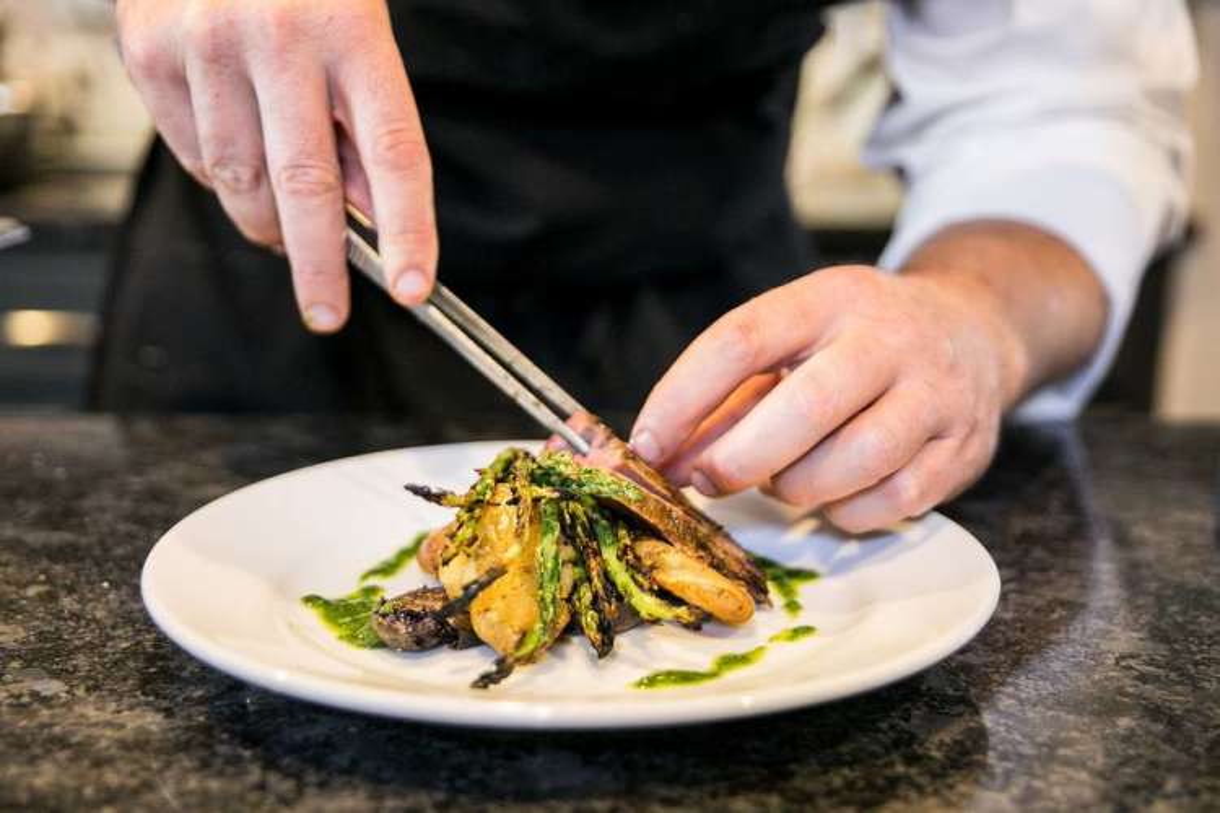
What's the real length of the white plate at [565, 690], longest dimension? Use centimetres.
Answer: 27.1 cm
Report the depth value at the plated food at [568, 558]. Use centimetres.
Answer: 65.1 cm
